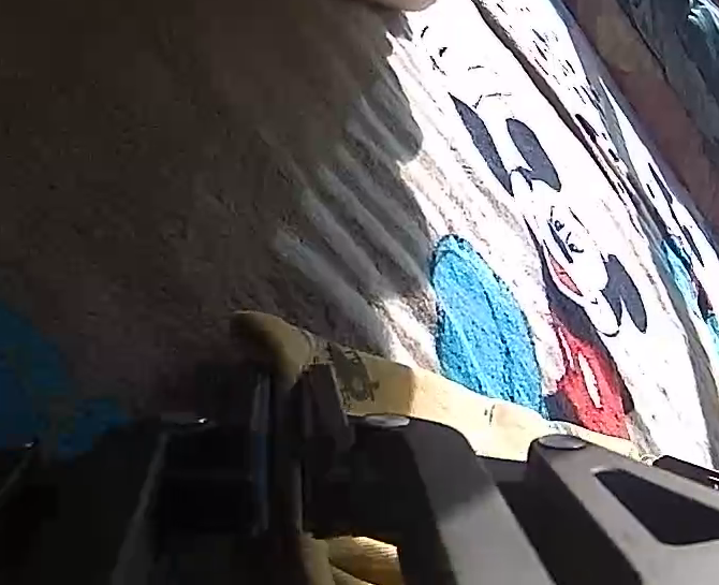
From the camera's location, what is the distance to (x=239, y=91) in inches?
9.25

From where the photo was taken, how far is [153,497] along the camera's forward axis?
0.304 ft

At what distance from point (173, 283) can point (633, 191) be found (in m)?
0.654

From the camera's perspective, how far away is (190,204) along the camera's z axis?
0.618 ft

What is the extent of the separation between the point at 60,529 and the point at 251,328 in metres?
0.106

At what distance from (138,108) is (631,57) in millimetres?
1172

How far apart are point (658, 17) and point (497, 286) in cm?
106.3

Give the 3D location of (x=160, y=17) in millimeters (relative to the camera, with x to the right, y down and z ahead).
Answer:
(-58, -80, 218)

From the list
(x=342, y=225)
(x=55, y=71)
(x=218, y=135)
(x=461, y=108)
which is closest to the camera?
(x=55, y=71)

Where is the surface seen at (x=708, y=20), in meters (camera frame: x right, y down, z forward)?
(0.615, -0.449, 1.235)

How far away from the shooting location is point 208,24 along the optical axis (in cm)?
24.0

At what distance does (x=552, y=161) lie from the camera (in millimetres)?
532

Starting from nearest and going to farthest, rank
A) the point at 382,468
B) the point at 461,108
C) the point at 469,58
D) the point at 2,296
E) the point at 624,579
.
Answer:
the point at 624,579 → the point at 382,468 → the point at 2,296 → the point at 461,108 → the point at 469,58

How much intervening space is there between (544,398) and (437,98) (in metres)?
0.170

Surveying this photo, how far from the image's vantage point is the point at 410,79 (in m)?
0.373

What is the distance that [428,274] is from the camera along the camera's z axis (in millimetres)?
278

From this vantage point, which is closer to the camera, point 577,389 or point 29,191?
point 29,191

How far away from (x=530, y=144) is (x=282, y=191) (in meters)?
0.325

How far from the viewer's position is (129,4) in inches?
8.18

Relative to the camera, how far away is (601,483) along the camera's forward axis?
0.092m

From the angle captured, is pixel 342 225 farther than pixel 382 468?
Yes

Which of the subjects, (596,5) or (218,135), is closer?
(218,135)

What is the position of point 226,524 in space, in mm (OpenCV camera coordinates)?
(-17, 32, 104)
